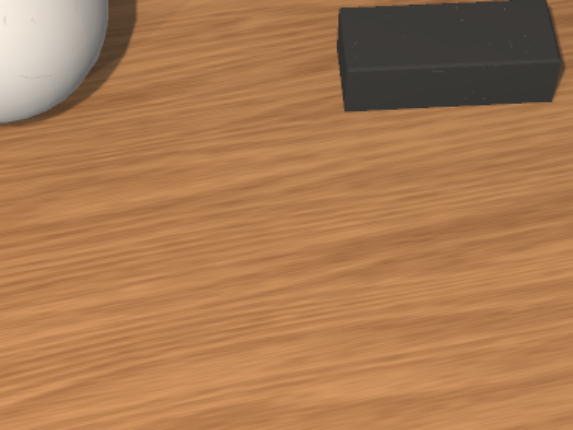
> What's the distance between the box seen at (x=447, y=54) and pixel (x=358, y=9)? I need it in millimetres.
33
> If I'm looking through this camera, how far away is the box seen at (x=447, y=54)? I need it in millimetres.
464
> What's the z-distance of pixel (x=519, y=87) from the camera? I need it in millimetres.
473
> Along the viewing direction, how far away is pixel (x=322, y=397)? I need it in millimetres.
419
